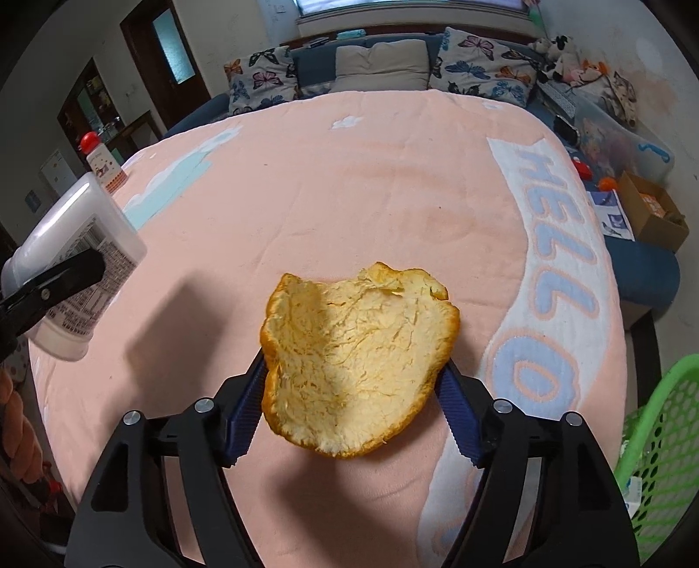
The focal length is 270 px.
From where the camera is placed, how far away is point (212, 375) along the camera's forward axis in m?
0.140

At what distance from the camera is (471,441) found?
0.215ft

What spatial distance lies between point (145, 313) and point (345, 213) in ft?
0.636

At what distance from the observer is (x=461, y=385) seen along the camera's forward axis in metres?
0.085

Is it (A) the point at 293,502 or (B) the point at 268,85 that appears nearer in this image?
(A) the point at 293,502

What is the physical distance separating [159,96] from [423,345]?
3.395 meters

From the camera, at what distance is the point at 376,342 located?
0.363ft

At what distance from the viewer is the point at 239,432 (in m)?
0.069

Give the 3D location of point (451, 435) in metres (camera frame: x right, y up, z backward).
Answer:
(0.045, -0.071, -0.103)

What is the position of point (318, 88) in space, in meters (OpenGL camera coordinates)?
(-0.233, 1.312, -1.484)

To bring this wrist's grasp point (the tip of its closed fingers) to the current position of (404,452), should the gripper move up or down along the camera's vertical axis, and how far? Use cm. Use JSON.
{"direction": "down", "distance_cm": 4.1}

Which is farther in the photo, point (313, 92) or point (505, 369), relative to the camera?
point (313, 92)

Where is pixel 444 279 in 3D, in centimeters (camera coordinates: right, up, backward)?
(5.4, 0.1, -15.1)

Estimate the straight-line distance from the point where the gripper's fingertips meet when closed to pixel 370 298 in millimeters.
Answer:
30

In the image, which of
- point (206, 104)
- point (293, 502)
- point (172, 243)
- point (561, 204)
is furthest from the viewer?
point (206, 104)

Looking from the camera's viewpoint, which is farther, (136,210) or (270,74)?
(270,74)

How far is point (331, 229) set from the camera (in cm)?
19.1

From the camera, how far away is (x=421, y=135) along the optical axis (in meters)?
0.256

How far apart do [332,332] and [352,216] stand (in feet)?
0.348

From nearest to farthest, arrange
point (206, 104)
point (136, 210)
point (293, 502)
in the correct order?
point (293, 502), point (136, 210), point (206, 104)

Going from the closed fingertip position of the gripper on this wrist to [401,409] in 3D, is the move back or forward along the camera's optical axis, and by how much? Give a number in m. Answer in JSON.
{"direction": "back", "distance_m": 0.036}

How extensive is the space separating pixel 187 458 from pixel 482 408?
0.087m

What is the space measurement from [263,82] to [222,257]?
1.848 m

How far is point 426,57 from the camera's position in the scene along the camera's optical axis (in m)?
1.131

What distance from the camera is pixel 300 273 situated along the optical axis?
17.3 centimetres

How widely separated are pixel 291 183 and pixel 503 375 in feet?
0.761

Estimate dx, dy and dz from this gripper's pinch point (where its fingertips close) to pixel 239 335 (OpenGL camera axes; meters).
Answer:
(-0.071, 0.003, -0.024)
